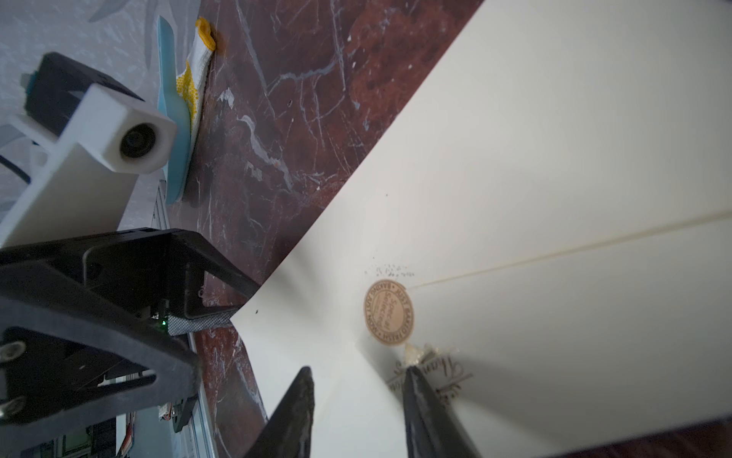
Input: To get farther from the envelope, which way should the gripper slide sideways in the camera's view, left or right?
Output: Left
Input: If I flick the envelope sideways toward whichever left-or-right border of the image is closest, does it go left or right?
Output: Right
